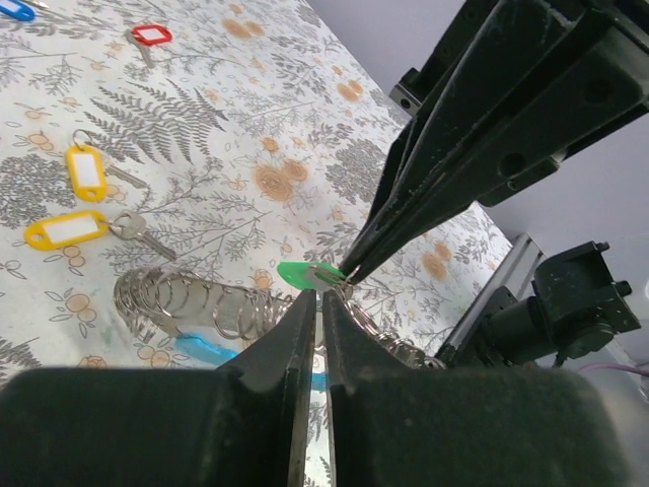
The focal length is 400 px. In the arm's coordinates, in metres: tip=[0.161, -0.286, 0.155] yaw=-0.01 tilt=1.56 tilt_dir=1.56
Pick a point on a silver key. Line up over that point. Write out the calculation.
Silver key: at (129, 225)
Going straight down, the gripper lands at: (188, 403)
Gap right in the picture ~ -0.069 m
Gap up in the picture ~ 0.113 m
Picture right, in the arm's axes = (cos(yaw), sin(yaw)) = (cos(-0.01), sin(-0.01)) = (1.000, -0.010)
Picture up, in the arm's axes = (-sin(yaw), cos(yaw)) = (0.010, 1.000)
Move = gap right * picture right + gap up * picture up = -0.069 * (1.000, -0.010) + 0.113 * (0.010, 1.000) = (-0.068, 0.114) m
Target = tip + move = (0.161, -0.286) + (-0.068, 0.114) = (0.093, -0.172) m
Distance to move = sqrt((-0.068)**2 + 0.114**2) = 0.133 m
Lined up to begin with (within 0.02 m)? 0.133 >= 0.02, so no
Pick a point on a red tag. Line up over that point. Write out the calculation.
Red tag: at (147, 35)
Going straight down, the gripper lands at: (188, 403)
Gap right in the picture ~ -0.126 m
Gap up in the picture ~ 0.353 m
Picture right, in the arm's axes = (cos(yaw), sin(yaw)) = (cos(-0.01), sin(-0.01)) = (1.000, -0.010)
Picture up, in the arm's axes = (-sin(yaw), cos(yaw)) = (0.010, 1.000)
Move = gap right * picture right + gap up * picture up = -0.126 * (1.000, -0.010) + 0.353 * (0.010, 1.000) = (-0.122, 0.354) m
Target = tip + move = (0.161, -0.286) + (-0.122, 0.354) = (0.039, 0.068) m
Distance to move = sqrt((-0.122)**2 + 0.354**2) = 0.374 m
Lined up to begin with (within 0.02 m)? 0.374 >= 0.02, so no
